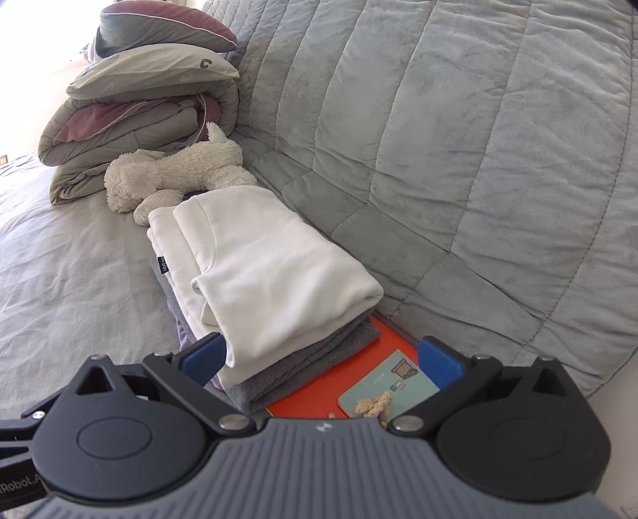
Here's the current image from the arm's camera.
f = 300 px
[request] What distance is the orange book @ 319,395 from the camera at? Reply in plain English.
[reply] Somewhere near 272 mm.
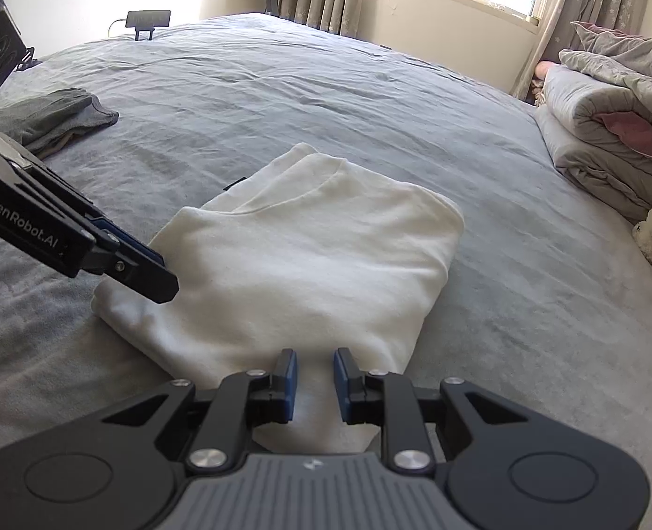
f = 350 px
[request] What distance is the grey bed @ 307,104 from the camera at? Reply in plain English.
[reply] Somewhere near 524 mm.
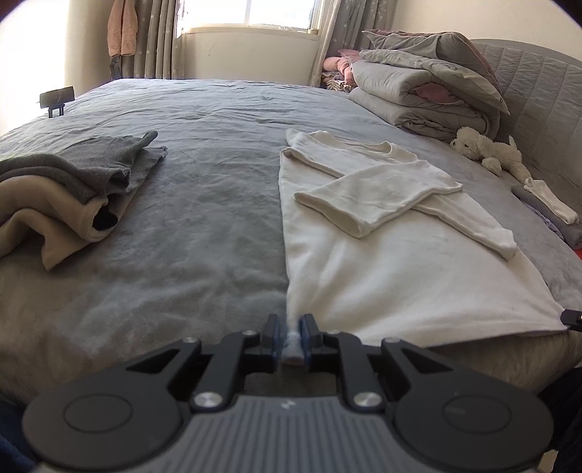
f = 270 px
[request] What distance is the plush toy @ 487,149 from the camera at? Reply in plain English.
[reply] Somewhere near 663 mm.
